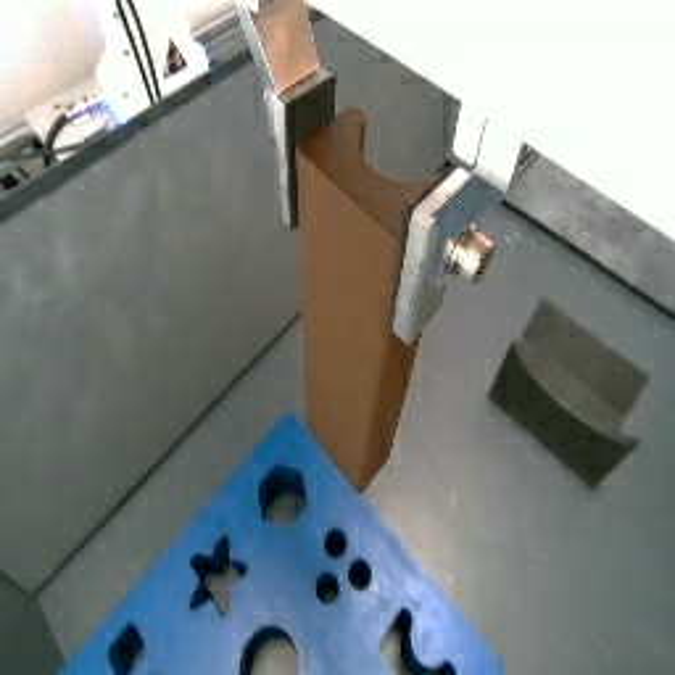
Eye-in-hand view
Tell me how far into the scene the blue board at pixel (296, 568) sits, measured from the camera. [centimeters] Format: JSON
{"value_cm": 32.5}

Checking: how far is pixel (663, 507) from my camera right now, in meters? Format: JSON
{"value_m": 0.397}

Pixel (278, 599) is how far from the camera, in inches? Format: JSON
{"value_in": 12.4}

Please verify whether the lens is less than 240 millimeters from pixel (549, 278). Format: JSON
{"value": false}

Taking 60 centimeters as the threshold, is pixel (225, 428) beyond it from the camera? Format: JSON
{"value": false}

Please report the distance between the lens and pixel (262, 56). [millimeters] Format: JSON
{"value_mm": 124}

